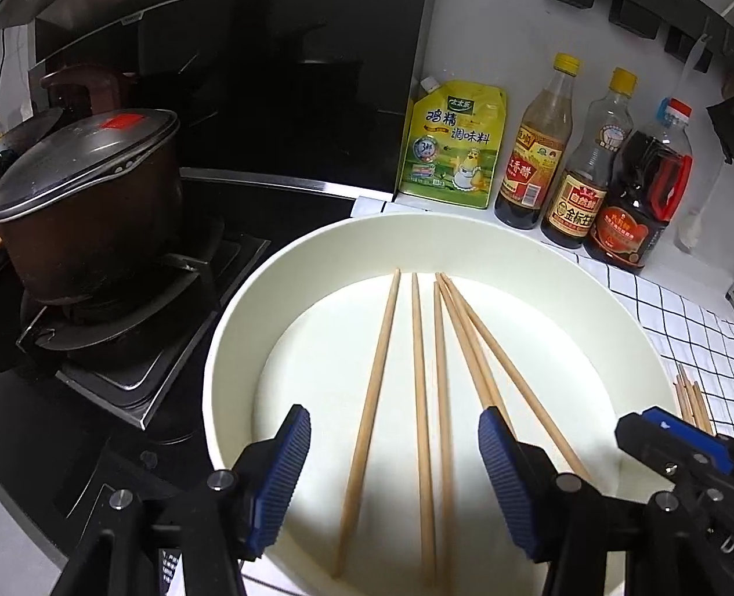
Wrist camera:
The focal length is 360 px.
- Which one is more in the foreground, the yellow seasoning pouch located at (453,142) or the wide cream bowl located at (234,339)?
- The wide cream bowl.
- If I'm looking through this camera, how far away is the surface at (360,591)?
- 0.130 m.
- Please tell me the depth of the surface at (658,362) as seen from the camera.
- 0.183 m.
